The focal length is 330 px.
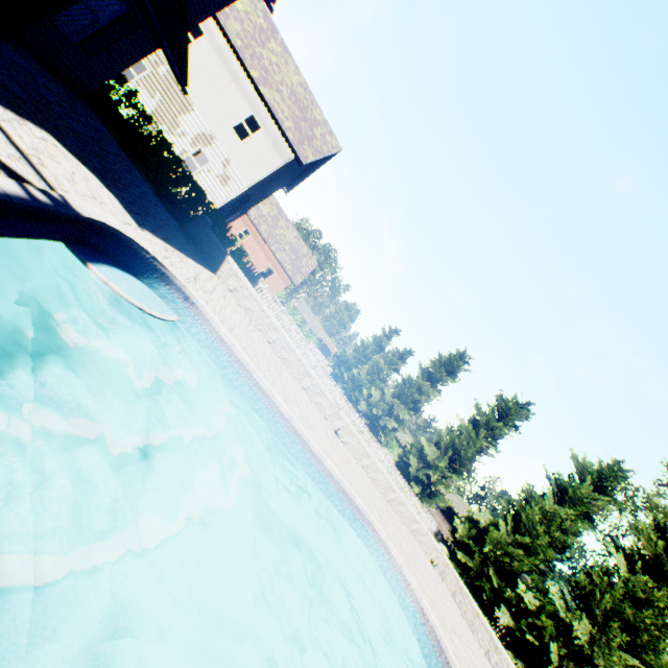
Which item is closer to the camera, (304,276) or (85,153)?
(85,153)

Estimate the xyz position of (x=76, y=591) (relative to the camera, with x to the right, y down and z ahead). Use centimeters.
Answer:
(-322, 322, 418)

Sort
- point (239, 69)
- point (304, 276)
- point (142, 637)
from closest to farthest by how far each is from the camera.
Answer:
point (142, 637) < point (239, 69) < point (304, 276)

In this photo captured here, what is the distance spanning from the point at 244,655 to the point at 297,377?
8.96m

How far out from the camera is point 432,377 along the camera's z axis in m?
33.5

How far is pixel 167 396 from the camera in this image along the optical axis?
21.9 feet

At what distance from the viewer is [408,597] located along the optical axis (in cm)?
974

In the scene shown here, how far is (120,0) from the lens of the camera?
8.31 metres

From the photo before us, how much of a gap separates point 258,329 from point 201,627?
30.2 ft

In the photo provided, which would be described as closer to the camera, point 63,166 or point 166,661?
point 166,661

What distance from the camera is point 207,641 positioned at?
5441mm

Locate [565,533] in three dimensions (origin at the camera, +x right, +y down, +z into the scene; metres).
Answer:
(12.92, 11.17, 18.67)

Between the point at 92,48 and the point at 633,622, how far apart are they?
27342mm

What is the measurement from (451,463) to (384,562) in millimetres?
15932

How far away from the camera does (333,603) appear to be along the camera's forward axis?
10.1 metres

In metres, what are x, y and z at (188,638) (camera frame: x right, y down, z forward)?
(-2.25, 4.71, 5.17)

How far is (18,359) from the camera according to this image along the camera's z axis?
14.8 feet

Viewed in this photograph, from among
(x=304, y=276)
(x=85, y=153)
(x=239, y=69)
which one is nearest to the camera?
(x=85, y=153)

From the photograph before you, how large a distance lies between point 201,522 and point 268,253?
3580 centimetres

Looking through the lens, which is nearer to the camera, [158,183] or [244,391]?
[244,391]

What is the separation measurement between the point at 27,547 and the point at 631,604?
20880 millimetres

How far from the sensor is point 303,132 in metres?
21.0

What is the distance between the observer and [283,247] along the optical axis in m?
41.5
